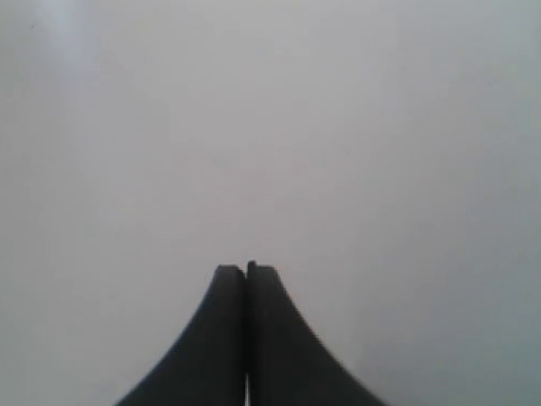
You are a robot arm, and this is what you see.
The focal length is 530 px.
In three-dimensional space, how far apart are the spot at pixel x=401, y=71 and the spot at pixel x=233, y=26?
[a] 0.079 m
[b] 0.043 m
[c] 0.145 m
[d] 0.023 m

c

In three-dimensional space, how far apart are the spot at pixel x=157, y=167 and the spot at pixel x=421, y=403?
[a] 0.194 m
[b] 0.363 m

a

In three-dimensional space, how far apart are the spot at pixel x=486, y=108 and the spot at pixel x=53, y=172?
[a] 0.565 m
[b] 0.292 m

b

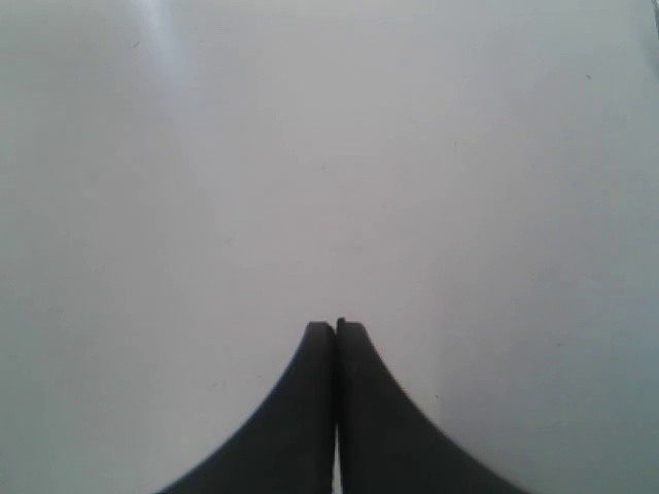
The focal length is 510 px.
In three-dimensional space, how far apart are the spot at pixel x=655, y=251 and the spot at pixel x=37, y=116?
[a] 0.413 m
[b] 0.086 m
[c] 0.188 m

a

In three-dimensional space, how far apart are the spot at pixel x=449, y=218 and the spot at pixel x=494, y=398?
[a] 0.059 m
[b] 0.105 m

b

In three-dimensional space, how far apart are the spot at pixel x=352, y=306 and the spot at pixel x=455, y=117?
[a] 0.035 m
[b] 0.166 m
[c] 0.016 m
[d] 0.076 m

b

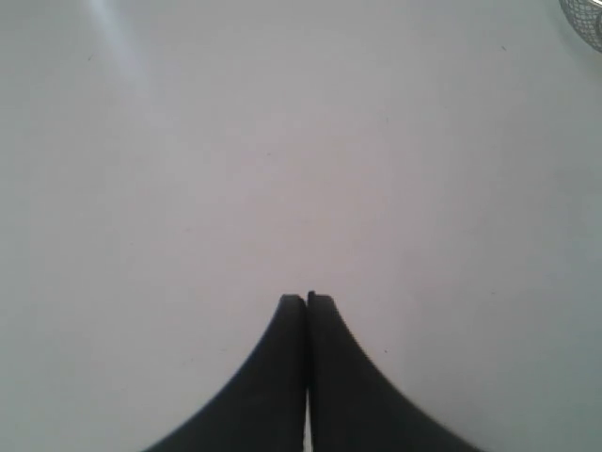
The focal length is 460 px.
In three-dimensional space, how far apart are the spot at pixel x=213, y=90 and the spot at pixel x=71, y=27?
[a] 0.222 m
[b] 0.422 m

a

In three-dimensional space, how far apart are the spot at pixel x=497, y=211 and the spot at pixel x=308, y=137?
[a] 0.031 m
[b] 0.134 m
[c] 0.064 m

b

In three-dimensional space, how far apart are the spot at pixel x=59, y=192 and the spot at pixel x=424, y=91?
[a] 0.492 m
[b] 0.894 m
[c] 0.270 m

c

